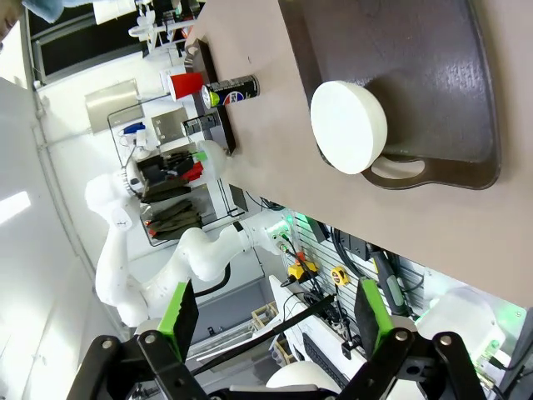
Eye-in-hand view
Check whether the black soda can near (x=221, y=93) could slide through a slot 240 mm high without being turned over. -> Yep.
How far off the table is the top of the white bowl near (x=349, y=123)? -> 59 mm.
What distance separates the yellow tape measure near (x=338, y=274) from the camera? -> 872 mm.
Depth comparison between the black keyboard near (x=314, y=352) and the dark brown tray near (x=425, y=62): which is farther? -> The black keyboard.
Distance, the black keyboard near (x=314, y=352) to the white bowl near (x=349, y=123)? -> 1161 mm.
